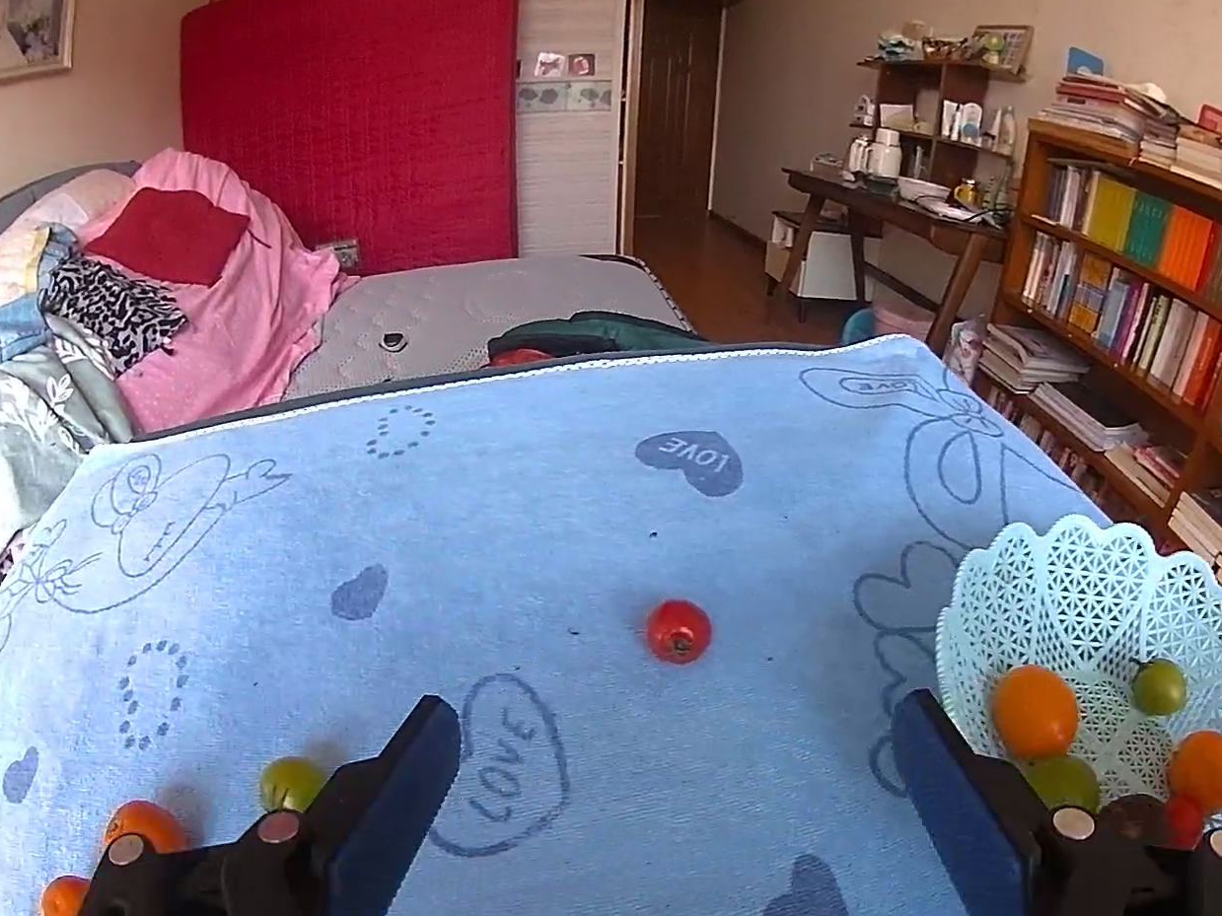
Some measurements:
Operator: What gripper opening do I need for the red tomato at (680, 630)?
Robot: 1.1 in
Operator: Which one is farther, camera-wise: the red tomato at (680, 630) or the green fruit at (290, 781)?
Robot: the red tomato
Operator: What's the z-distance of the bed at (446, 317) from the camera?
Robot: 59.6 in
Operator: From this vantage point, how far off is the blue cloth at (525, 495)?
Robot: 13.7 in
